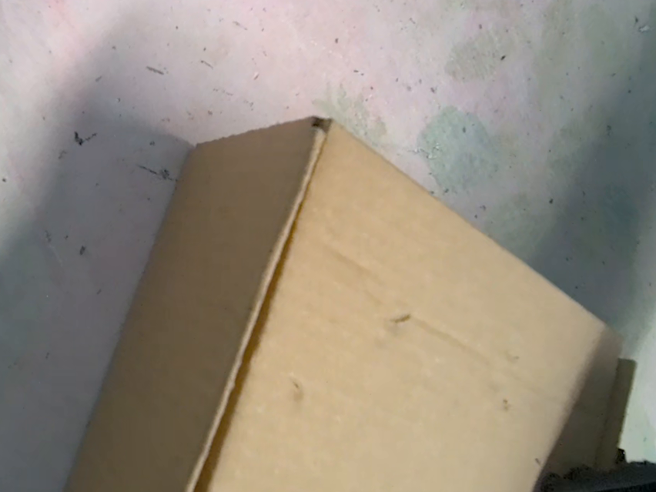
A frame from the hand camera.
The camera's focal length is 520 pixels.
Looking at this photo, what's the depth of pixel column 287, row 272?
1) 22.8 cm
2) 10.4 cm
2)
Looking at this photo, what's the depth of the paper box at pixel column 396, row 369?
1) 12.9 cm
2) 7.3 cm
1)
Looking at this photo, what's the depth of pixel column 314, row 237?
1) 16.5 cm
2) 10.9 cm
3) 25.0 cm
2)
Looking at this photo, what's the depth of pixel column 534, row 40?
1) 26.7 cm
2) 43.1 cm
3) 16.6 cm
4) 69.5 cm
1)
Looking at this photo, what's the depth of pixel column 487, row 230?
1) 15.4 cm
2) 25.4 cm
2)
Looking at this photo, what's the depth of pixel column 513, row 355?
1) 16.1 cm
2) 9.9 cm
1)
